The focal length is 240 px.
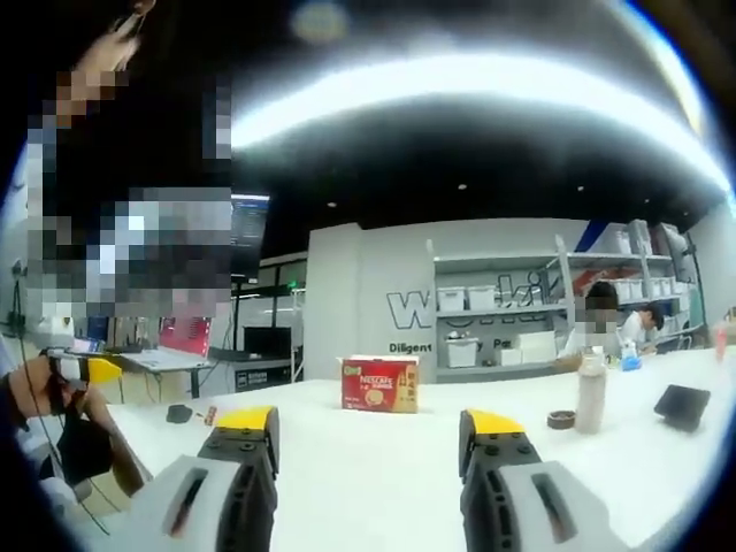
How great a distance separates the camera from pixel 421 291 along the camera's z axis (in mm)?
2989

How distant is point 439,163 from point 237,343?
4.526 meters

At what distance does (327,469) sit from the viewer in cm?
33.7

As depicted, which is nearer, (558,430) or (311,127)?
(558,430)

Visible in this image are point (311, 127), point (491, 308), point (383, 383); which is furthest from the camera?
point (491, 308)

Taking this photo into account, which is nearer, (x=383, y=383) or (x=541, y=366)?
(x=383, y=383)

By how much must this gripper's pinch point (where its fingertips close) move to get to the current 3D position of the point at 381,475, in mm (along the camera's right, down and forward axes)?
(5, 236, 194)

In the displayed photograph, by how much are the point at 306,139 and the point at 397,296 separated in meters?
2.099

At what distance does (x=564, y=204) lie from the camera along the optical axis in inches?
91.03

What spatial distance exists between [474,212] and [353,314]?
205.3 cm

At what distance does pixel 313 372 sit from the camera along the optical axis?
2909 mm

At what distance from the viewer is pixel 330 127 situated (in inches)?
64.66

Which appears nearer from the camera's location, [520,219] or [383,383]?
[383,383]

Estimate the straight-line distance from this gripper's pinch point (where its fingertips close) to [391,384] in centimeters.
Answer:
63.1

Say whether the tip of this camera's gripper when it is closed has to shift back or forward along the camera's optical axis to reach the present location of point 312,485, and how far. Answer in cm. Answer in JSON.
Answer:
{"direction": "forward", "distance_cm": 15.1}

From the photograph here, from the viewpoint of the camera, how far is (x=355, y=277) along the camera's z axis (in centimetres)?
307.9

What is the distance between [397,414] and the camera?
693mm

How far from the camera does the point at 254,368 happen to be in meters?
2.286

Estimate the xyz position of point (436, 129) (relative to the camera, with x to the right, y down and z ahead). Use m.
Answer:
(0.559, -1.451, 1.661)

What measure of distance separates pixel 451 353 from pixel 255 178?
2.702m

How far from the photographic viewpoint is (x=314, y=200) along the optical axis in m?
2.668

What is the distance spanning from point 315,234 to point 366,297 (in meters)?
1.179

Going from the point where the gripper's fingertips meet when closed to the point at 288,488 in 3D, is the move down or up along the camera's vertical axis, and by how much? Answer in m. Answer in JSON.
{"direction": "down", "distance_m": 0.224}

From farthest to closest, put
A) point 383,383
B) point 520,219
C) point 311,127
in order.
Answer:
point 520,219 → point 311,127 → point 383,383

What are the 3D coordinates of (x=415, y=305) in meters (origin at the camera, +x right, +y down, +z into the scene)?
(0.550, 0.090, 2.976)

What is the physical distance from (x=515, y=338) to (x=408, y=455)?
2.370 metres

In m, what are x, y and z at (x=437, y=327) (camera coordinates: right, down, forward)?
(0.793, 0.348, 2.823)
